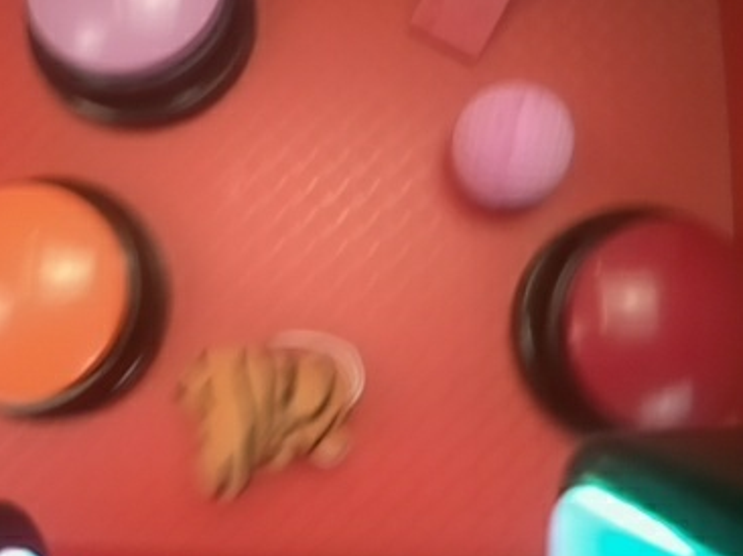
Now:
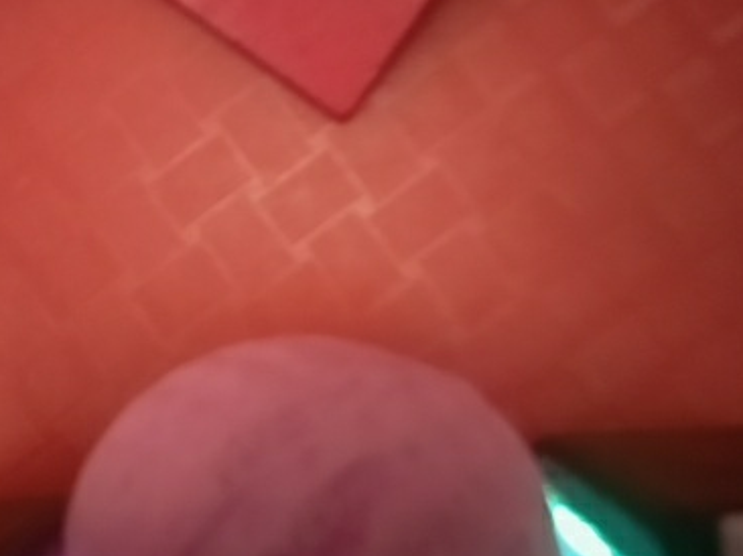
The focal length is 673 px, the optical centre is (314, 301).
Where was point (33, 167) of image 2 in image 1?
[382, 90]
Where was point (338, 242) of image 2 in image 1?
[471, 99]
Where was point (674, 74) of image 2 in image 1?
[561, 39]
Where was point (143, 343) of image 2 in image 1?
[421, 134]
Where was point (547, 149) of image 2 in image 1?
[526, 66]
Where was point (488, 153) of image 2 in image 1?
[509, 69]
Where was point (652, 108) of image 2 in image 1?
[556, 50]
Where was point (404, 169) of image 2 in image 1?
[487, 77]
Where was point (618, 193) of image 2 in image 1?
[549, 76]
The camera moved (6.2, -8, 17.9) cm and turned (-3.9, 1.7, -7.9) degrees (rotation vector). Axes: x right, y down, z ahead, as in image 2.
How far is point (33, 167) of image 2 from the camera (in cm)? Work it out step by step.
Match in image 1: (382, 90)
Lens distortion: small
With the camera's turn undone = (382, 90) rotated by (3.9, -1.7, 7.9) degrees = (395, 50)
Disparity in x = 395 - 33 = 362 px
Pixels from centre = 395 - 314 = 81 px
Depth = (focal length * move right - pixels from centre * move ahead) / disparity = (673 * 6.2 - 81 * 17.9) / 362 = (4172.6 - 1449.9) / 362 = 2722.7 / 362 = 7.5 cm
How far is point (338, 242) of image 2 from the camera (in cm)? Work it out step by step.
Match in image 1: (471, 99)
Lens distortion: small
With the camera's turn undone = (471, 99) rotated by (3.9, -1.7, 7.9) degrees = (483, 72)
Disparity in y = 72 - 242 = -170 px
Pixels from centre = 72 - 301 = -229 px
Depth = (focal length * move down - pixels from centre * move ahead) / disparity = (673 * (-8) - (-229) * 17.9) / (-170) = (-5384 - (-4099.1)) / (-170) = -1284.9 / (-170) = 7.6 cm
